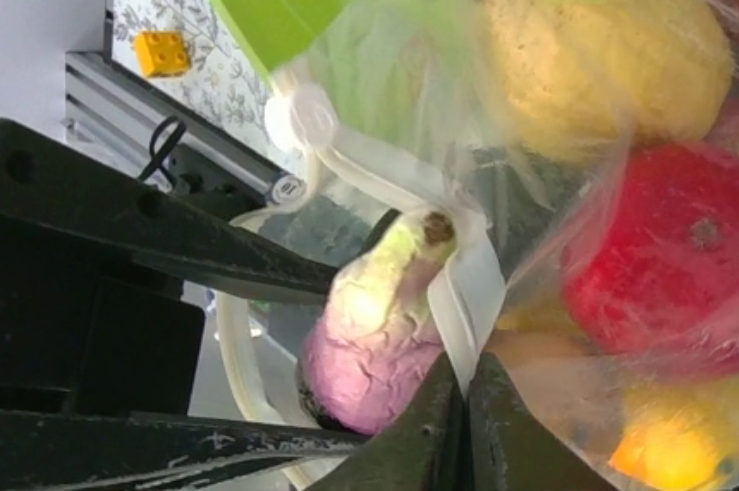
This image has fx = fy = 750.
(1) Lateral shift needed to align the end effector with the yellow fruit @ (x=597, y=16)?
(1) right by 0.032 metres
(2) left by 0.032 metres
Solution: 1
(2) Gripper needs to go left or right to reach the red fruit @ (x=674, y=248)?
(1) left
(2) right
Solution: 2
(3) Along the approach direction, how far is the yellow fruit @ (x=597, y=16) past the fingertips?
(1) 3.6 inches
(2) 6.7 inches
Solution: 1
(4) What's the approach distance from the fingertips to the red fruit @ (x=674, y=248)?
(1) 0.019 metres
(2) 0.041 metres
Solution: 2
